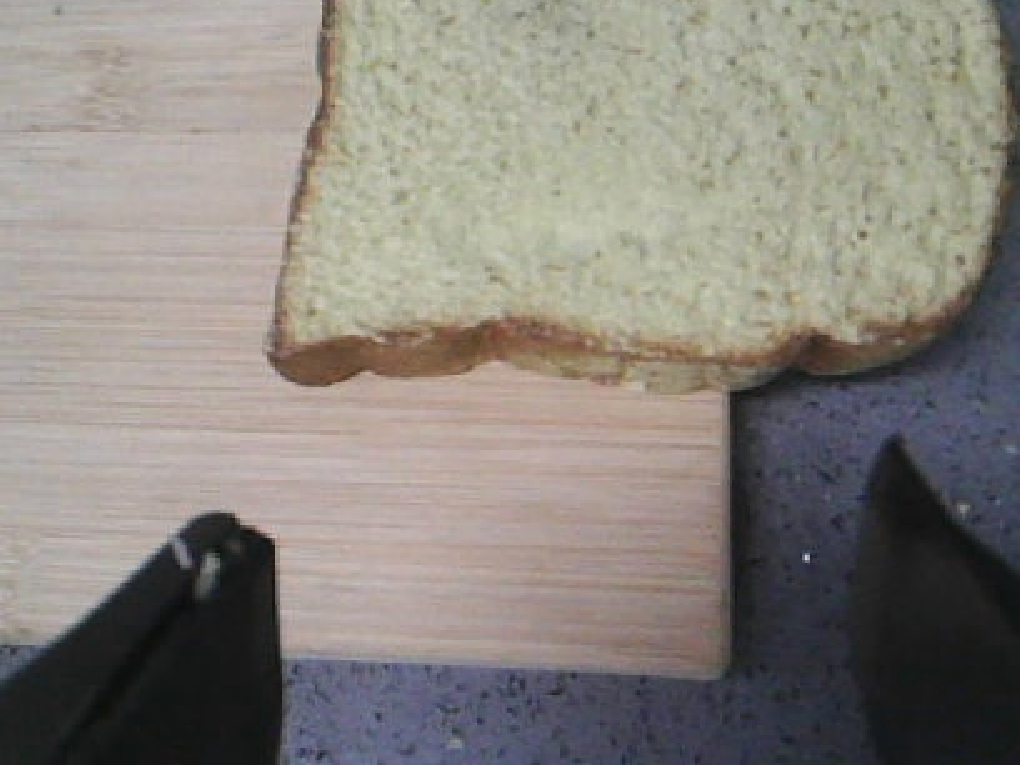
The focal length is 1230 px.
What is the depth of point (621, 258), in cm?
23.4
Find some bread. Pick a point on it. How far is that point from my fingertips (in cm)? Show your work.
Where the fingertips would meet: pixel (564, 594), depth ≈ 11.7 cm
Bread: pixel (666, 133), depth ≈ 24.3 cm
Forward = object depth - fingertip depth = 24.3 - 11.7 = 12.6 cm
Right of the fingertips ≈ 2.3 cm
Down from the fingertips ≈ -5.6 cm
Straight-line distance = sqrt(forward^2 + right^2 + down^2) = sqrt(12.6^2 + 2.3^2 + (-5.6)^2) = 14.0 cm
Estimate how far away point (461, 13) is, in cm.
26.1
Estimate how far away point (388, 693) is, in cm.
24.0
